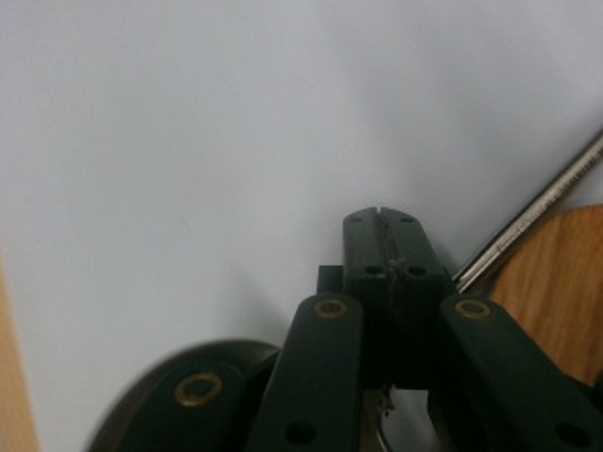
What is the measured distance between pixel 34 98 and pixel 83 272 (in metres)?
0.065

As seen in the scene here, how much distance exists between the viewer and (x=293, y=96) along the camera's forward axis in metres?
0.126

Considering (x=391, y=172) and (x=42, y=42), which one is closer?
(x=391, y=172)

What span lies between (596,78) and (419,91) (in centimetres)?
5.0

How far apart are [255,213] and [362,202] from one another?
3.2cm

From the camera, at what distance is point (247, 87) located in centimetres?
13.0

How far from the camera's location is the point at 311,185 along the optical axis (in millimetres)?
120

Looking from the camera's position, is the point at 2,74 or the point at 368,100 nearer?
the point at 368,100

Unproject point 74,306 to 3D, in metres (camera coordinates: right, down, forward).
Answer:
(-0.069, 0.024, 0.131)

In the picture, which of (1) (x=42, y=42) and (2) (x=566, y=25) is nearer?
(2) (x=566, y=25)

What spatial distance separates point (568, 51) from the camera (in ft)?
0.368

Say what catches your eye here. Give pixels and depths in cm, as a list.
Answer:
- thin metal shaft (588, 161): 10.4 cm

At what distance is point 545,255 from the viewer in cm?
10.3

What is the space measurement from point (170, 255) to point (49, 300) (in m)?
0.041

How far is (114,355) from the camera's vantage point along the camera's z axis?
126mm

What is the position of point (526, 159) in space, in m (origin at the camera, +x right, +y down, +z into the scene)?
(0.063, -0.019, 0.109)

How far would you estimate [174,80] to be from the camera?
0.446 ft

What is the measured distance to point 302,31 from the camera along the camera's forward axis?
5.11 inches
